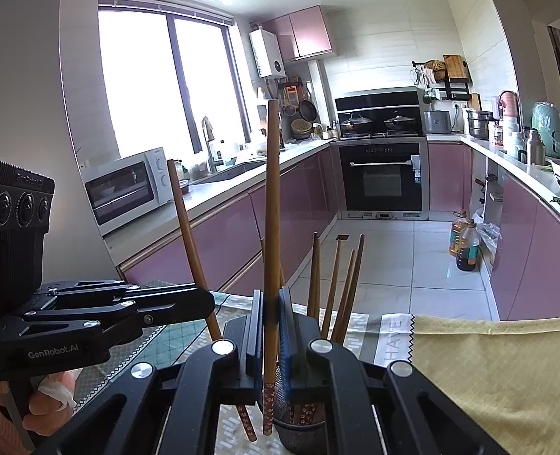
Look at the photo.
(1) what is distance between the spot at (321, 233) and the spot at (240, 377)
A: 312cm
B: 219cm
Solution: B
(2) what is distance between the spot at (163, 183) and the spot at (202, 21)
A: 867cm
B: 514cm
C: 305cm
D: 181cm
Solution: D
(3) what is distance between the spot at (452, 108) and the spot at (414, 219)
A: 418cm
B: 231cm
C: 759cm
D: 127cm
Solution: D
